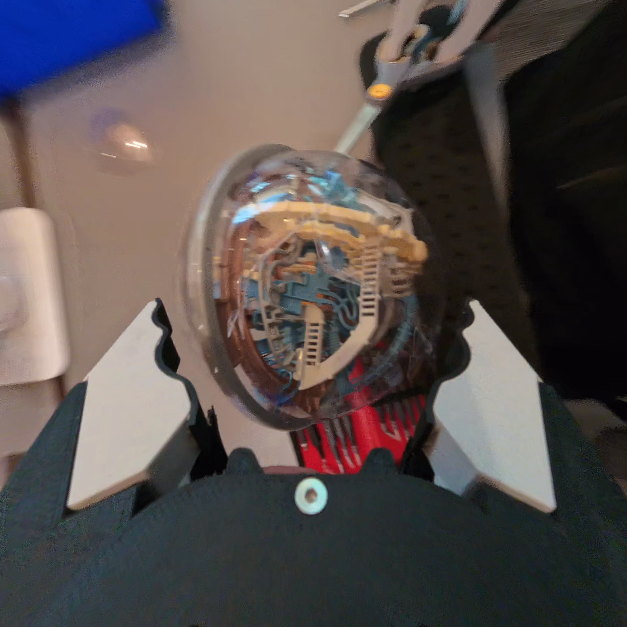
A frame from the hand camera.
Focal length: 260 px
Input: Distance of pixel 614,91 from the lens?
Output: 7.0 inches
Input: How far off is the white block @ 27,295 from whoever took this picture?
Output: 13.7 inches
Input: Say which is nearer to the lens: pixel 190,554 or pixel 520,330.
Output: pixel 190,554
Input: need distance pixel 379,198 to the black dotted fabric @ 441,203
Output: 6.2 inches
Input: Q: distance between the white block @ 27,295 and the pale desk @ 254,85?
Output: 15.7 inches
